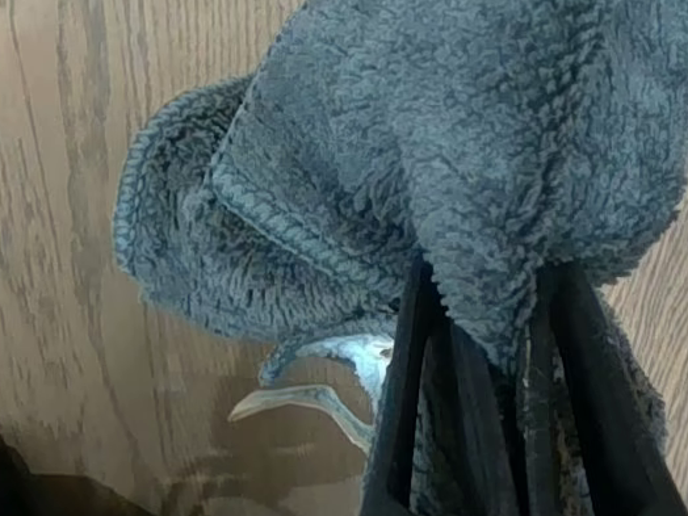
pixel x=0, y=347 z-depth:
533 mm.
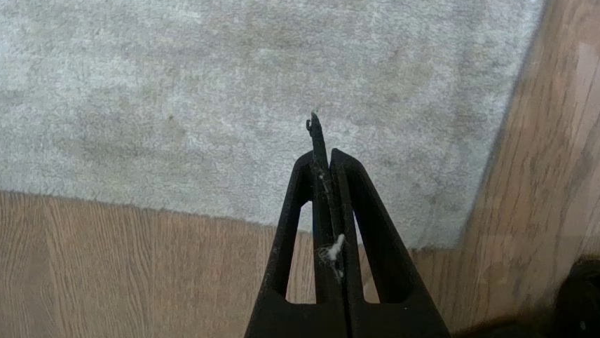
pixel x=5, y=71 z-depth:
458 mm.
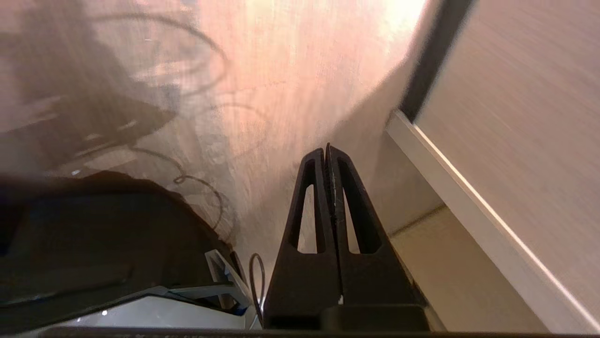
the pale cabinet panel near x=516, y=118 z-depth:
404 mm.
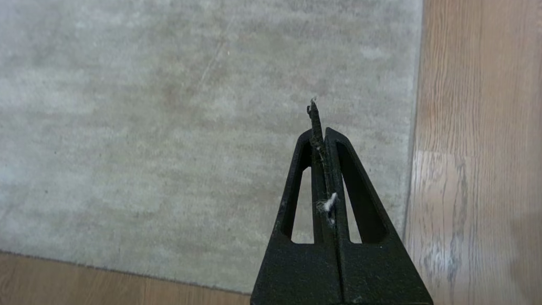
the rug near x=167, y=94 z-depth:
764 mm.
